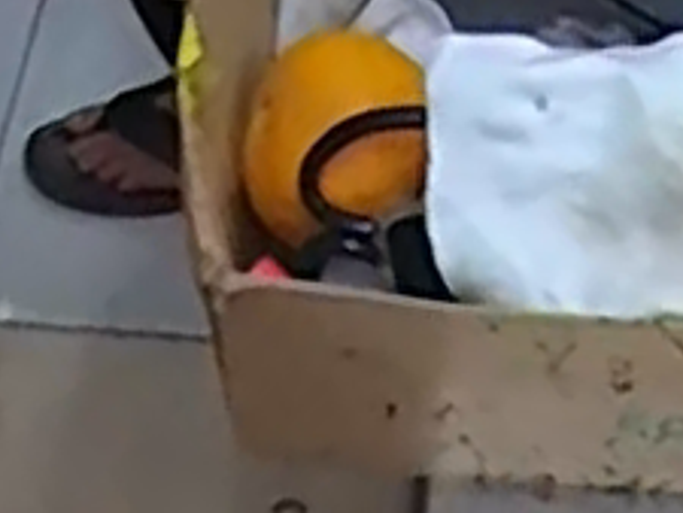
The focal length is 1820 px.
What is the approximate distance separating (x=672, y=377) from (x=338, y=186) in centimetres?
12.2

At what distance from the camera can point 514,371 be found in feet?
1.637

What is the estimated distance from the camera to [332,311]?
0.489 meters

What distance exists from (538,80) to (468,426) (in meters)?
0.102

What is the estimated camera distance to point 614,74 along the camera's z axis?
0.523 metres

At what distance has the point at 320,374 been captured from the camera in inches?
20.19

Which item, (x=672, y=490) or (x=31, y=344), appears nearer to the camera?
(x=672, y=490)

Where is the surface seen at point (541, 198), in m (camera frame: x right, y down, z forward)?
(0.058, -0.017, 0.529)

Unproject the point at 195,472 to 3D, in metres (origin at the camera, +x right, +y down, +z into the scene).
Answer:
(-0.105, 0.156, 1.334)

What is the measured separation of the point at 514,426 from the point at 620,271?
55mm

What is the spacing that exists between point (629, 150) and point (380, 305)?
3.45 inches

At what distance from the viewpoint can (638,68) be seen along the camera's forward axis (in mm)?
528

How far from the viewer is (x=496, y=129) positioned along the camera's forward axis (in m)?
0.519

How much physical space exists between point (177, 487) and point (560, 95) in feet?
2.804

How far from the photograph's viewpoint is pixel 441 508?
57.2 cm

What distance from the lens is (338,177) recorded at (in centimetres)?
55.4

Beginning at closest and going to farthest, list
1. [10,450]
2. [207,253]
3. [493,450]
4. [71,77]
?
[207,253]
[493,450]
[10,450]
[71,77]

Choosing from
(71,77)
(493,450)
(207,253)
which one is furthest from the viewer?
(71,77)

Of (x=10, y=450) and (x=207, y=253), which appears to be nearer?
(x=207, y=253)

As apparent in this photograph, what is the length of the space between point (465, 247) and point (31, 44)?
1.113m

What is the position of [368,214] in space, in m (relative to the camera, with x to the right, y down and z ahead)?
(0.008, -0.013, 0.556)

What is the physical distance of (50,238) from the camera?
1530 millimetres
